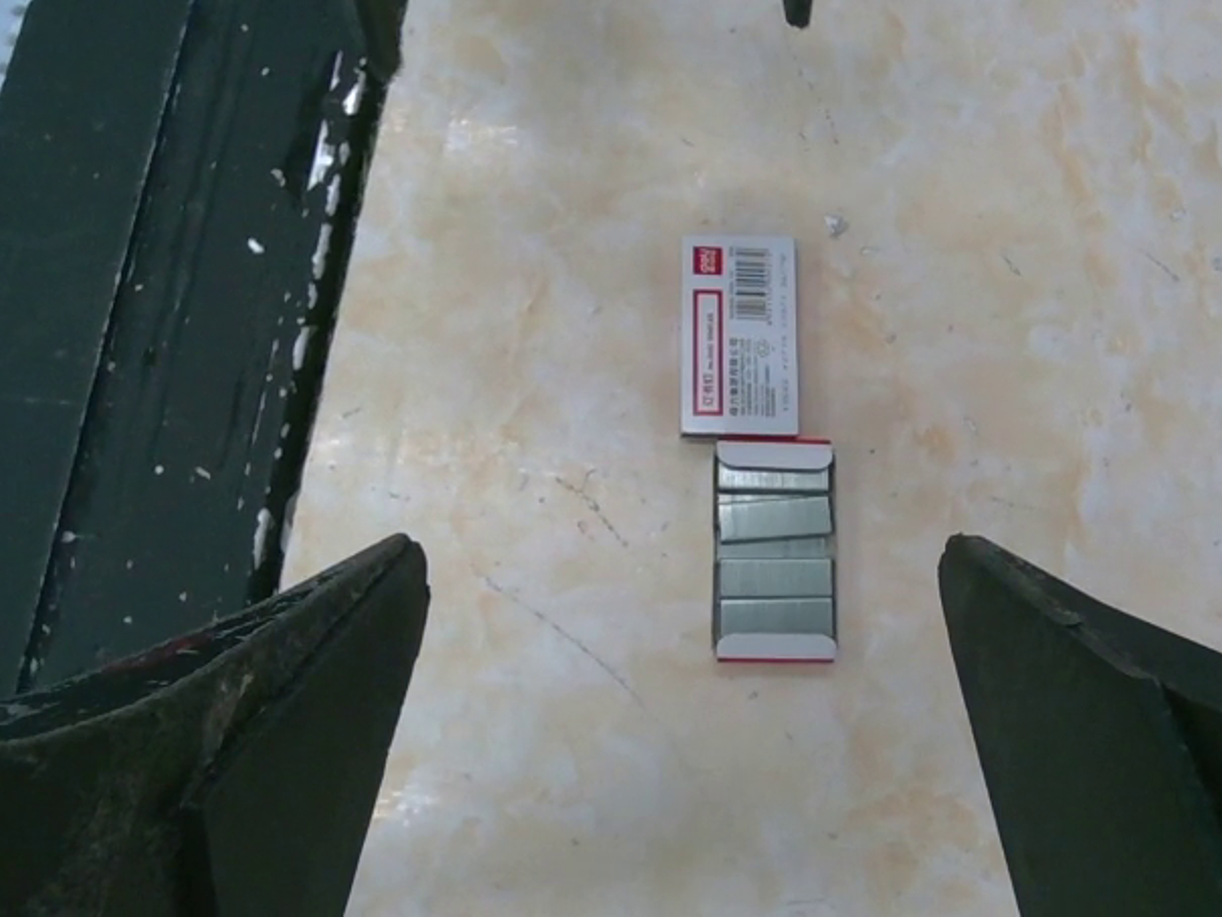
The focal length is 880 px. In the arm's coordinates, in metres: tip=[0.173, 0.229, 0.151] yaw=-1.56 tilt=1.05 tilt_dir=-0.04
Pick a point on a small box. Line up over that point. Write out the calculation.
Small box: pixel (738, 269)
Spot straight below the gripper: (655, 578)
Offset right in the image ≈ 0.026 m
Offset up in the image ≈ 0.102 m
Image right, in the arm's axes = (cos(yaw), sin(yaw)) = (cos(-1.56), sin(-1.56)) = (0.011, -1.000)
Image up, in the arm's axes = (-sin(yaw), cos(yaw)) = (1.000, 0.011)
Move = offset right × image right + offset up × image up = 0.026 × (0.011, -1.000) + 0.102 × (1.000, 0.011) = (0.102, -0.025) m
Target = tip + move = (0.173, 0.229) + (0.102, -0.025) = (0.275, 0.204) m
Length of the move = √(0.102² + (-0.025)²) = 0.105 m
Lined up already (within 0.02 m)? 0.105 ≥ 0.02, so no
